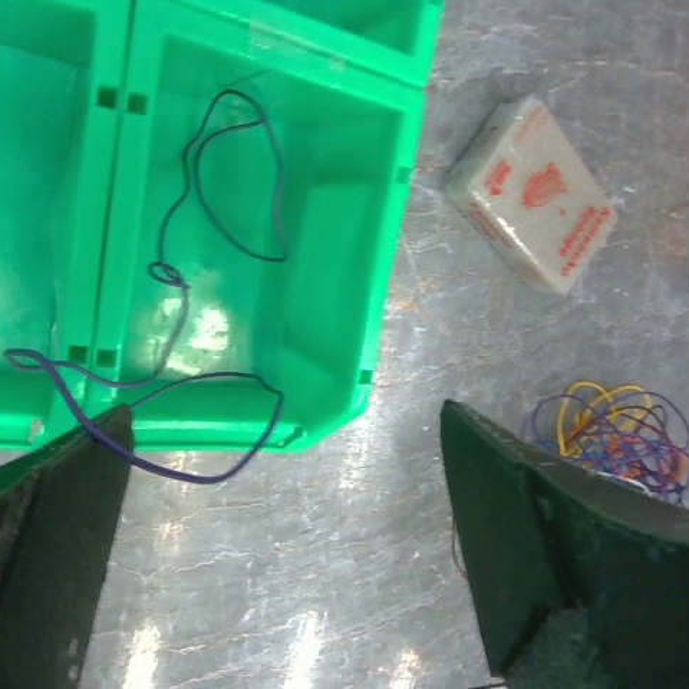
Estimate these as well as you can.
Input: Pushing the small tan box at 521,183 leftward: does that bring it nearer the image centre?
Output: yes
Input: Which side edge, right or left, would the small tan box at 521,183 leave the frame through if it took the longest horizontal path out?
Output: left
